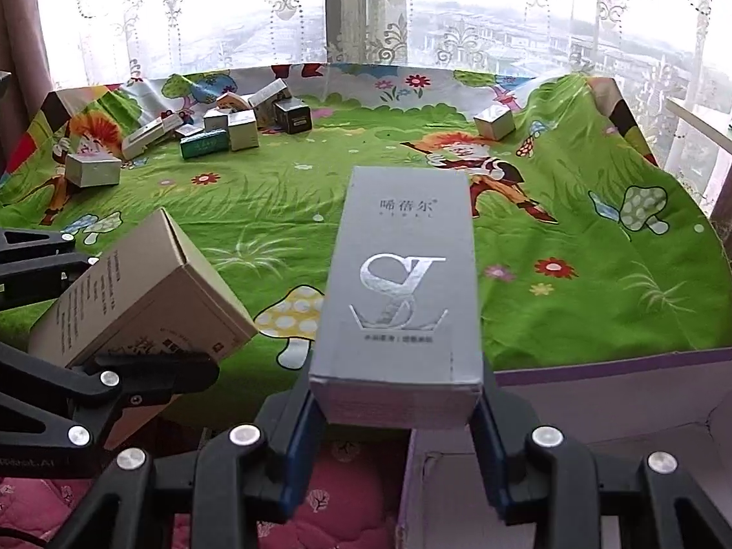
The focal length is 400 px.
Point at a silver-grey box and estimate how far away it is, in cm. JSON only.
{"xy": [397, 354], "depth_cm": 9.3}
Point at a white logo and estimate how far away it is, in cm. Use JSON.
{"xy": [397, 313], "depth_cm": 10.1}
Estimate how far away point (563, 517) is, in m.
0.054
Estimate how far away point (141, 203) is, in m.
0.399
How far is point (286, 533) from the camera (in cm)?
18.7
